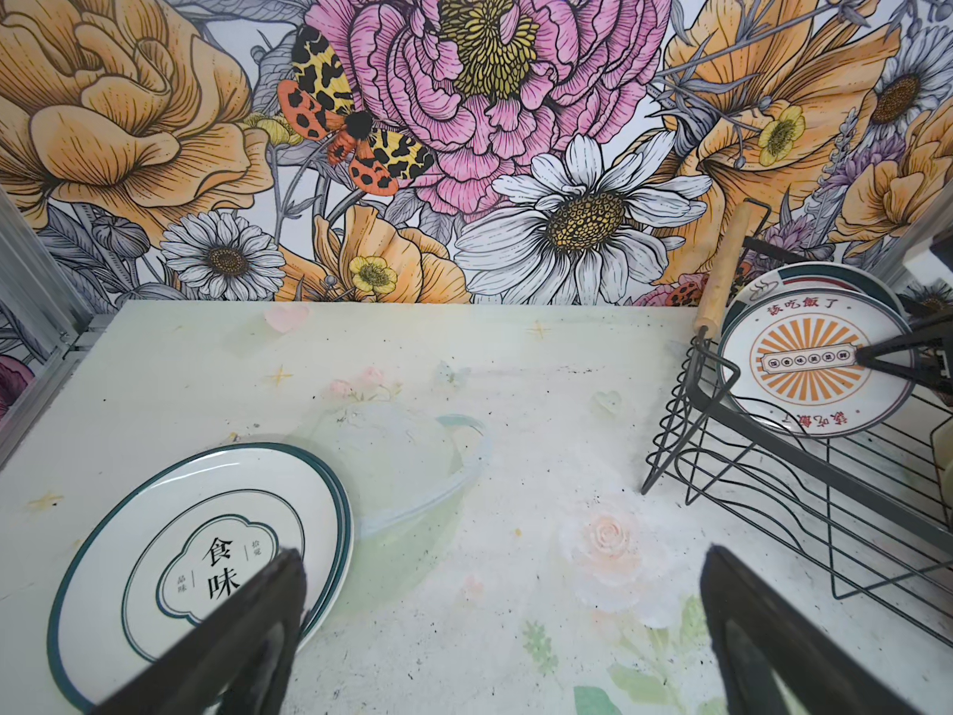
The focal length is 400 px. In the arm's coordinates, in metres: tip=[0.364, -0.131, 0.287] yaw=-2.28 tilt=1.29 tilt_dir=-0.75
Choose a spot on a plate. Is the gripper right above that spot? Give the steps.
Plate: pixel (243, 502)
Spot straight below the gripper: below the picture
Offset right in the picture ≈ -0.185 m
Offset up in the picture ≈ 0.134 m
Picture right, in the arm's axes = (cos(yaw), sin(yaw)) = (cos(-2.28), sin(-2.28)) = (-0.651, -0.759)
Picture up, in the arm's axes = (-sin(yaw), cos(yaw)) = (0.759, -0.651)
Move = offset right × picture right + offset up × picture up = -0.185 × (-0.651, -0.759) + 0.134 × (0.759, -0.651) = (0.222, 0.053) m
Target = tip + move = (0.364, -0.131) + (0.222, 0.053) = (0.586, -0.078) m
Length of the move = √(0.222² + 0.053²) = 0.228 m
Lined up (within 0.02 m)? 0.228 ≥ 0.02, so no
